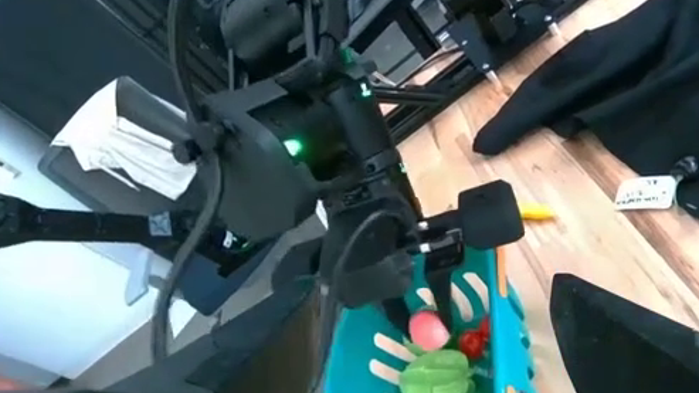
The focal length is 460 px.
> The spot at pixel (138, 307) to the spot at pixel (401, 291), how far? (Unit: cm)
349.1 cm
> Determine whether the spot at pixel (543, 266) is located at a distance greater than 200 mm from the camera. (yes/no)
Yes
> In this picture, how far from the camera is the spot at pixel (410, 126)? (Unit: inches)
29.3 in
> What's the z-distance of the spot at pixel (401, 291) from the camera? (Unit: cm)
26.9 cm
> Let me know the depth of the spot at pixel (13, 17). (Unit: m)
2.911 m
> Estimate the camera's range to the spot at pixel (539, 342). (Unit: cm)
38.4 cm
